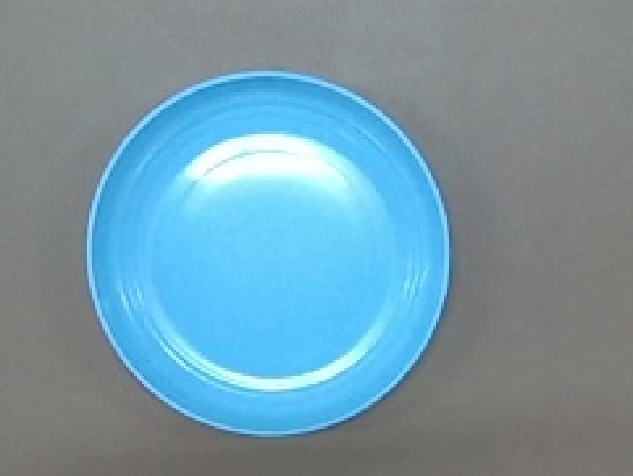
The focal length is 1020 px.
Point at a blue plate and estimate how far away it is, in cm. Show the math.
Position in the image: (266, 227)
Edge pixels: (267, 72), (267, 435)
Span in the image = 435 − 72 = 363 px
Actual span ≈ 19.8 cm
Distance = focal length × actual span ÷ span in the image = 1020 × 19.8 ÷ 363 = 55.6 cm
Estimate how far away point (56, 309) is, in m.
0.581
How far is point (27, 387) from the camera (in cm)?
58.9
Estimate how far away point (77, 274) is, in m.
0.578
